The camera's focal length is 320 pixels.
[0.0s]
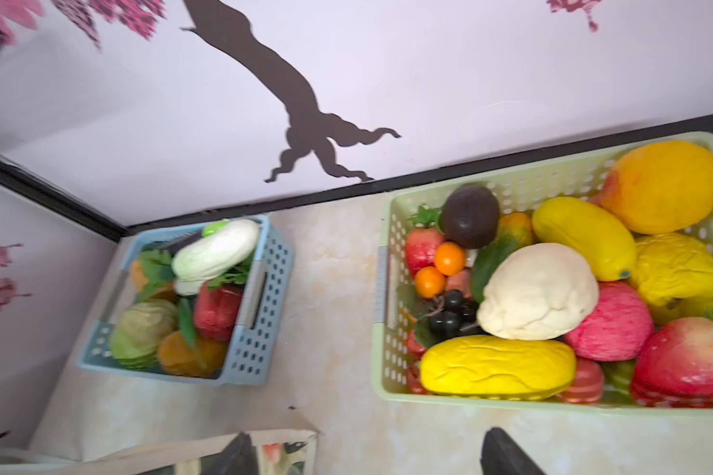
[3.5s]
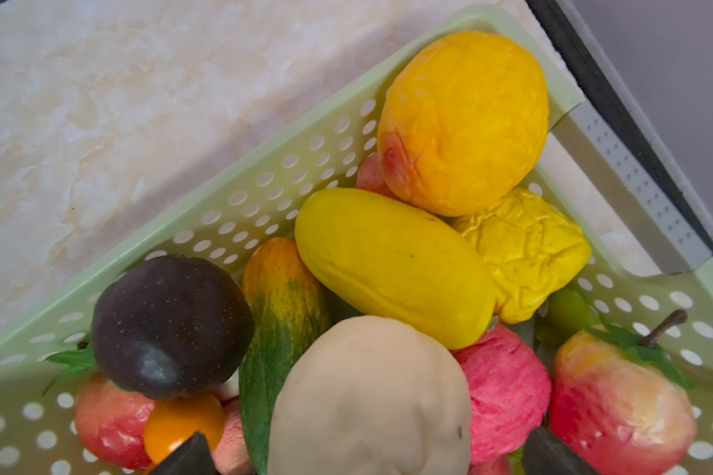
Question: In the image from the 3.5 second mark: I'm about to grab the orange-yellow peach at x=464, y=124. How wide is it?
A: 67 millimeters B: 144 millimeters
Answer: A

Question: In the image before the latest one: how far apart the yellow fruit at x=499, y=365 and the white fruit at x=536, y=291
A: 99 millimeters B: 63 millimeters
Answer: B

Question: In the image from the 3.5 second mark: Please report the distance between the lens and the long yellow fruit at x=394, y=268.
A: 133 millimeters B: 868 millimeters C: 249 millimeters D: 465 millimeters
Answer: A

